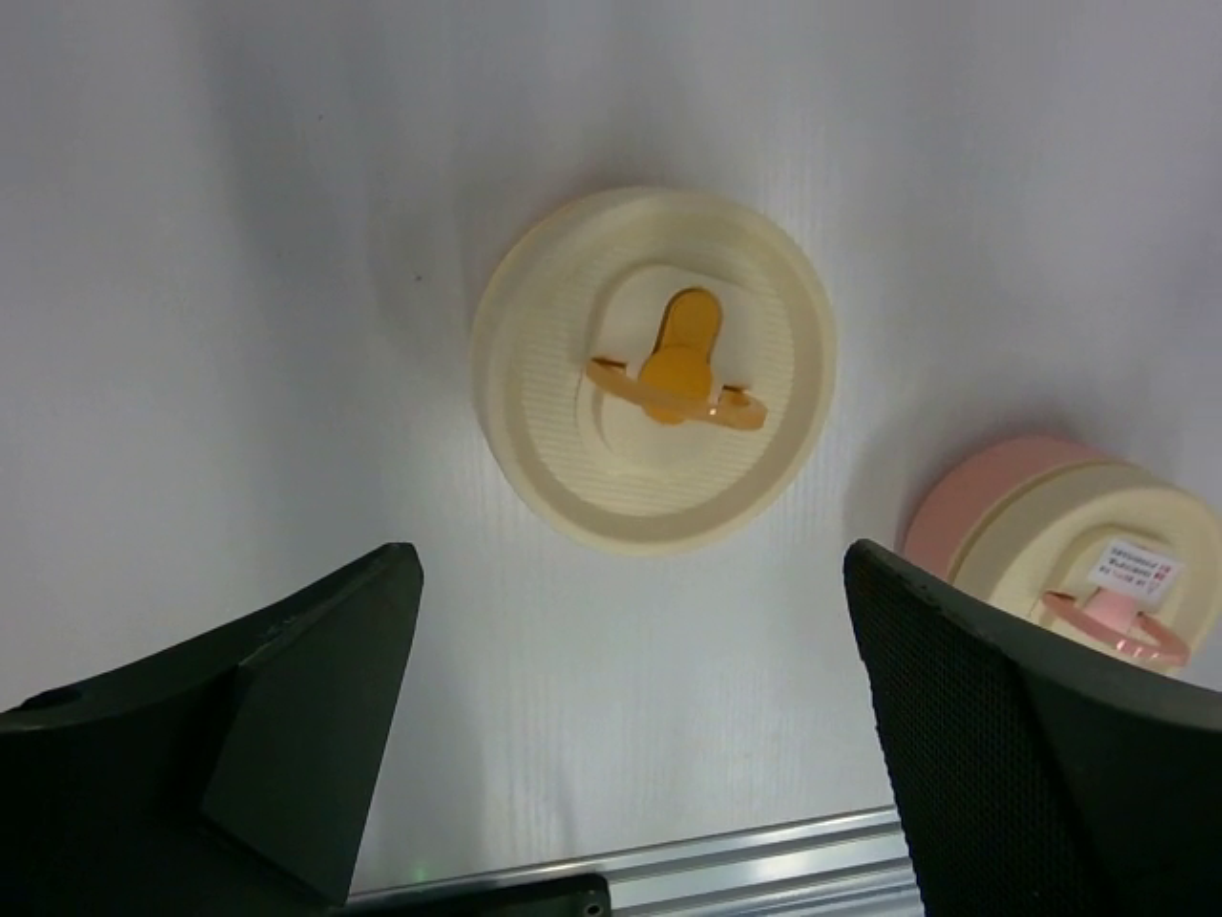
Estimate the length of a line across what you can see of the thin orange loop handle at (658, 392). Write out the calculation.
Physical span ≈ 5.8 cm
Endpoints: (586, 375), (766, 417)
Span in the image = √((766 − 586)² + (417 − 375)²) = 185 px
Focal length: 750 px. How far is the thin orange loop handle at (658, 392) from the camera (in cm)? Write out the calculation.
Depth = focal length × physical span ÷ span in the image = 750 × 5.8 ÷ 185 = 23.5 cm
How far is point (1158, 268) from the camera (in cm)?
32.0
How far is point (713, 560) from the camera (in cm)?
33.5
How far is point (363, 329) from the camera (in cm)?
27.1
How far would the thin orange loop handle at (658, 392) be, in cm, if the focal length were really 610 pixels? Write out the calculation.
Depth = focal length × physical span ÷ span in the image = 610 × 5.8 ÷ 185 = 19.1 cm
